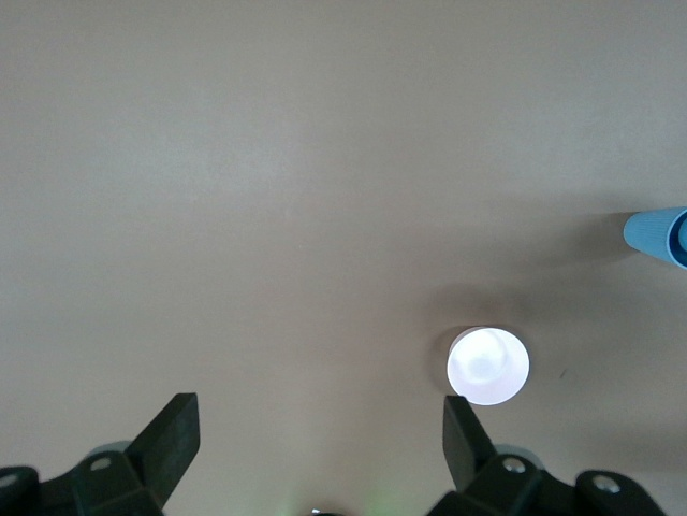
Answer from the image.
Q: At which pixel can you see any cup, and how far away, in centimetres? Answer "null" if you can't see it.
A: column 657, row 238, 52.7cm
